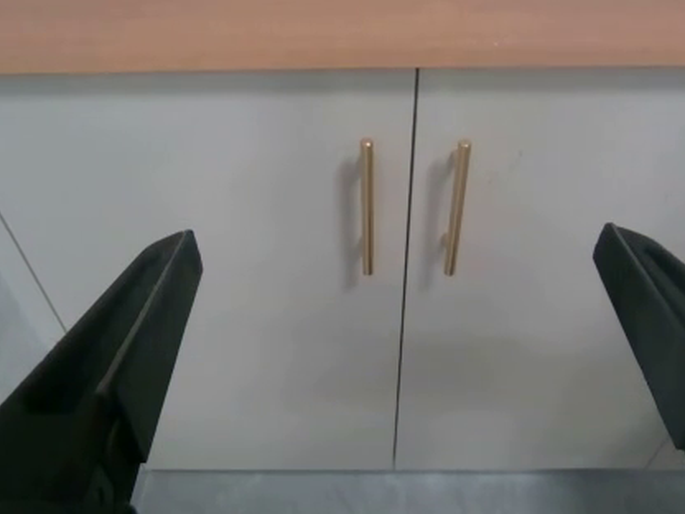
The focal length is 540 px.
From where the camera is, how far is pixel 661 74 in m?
0.399

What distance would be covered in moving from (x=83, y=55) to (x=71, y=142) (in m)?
0.086

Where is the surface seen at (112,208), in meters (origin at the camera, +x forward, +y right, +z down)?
(0.502, -0.217, -0.045)

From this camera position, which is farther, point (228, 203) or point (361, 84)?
point (228, 203)

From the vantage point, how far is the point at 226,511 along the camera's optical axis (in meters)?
0.883

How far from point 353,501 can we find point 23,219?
67.3 centimetres

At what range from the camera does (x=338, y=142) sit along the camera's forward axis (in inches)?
17.70

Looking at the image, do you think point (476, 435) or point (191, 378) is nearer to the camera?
point (191, 378)

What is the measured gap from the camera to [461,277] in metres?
0.555

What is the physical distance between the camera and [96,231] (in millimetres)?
522

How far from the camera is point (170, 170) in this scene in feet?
1.551

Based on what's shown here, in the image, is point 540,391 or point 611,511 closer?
point 540,391

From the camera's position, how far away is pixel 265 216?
0.505m

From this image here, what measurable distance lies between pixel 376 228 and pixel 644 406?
19.38 inches

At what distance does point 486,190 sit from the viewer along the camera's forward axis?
0.480 metres

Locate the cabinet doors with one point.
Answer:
(247, 297)

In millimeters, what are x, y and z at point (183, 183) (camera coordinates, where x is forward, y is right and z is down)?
(482, -144, -66)

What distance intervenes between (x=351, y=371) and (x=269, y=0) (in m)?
0.428
